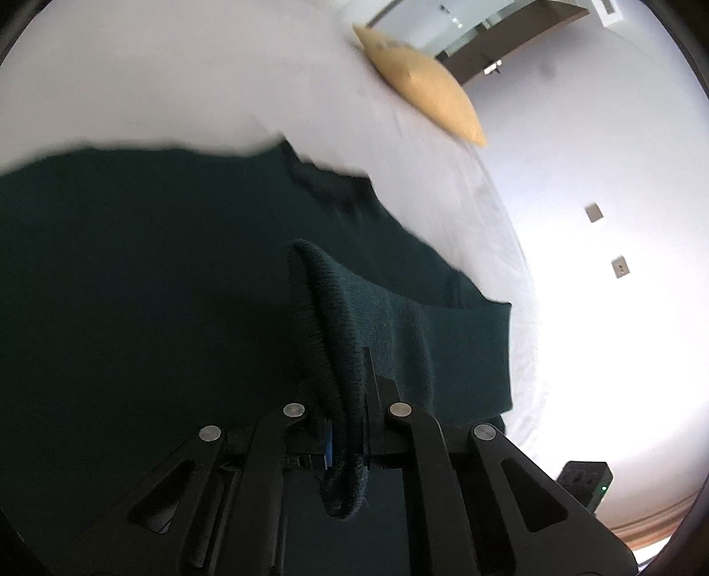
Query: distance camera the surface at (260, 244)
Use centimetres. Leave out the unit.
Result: 17.4
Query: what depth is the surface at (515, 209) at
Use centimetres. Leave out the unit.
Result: 169.4
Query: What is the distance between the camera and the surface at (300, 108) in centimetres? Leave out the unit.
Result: 33.2
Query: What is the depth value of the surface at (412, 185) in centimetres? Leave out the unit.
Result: 47.0
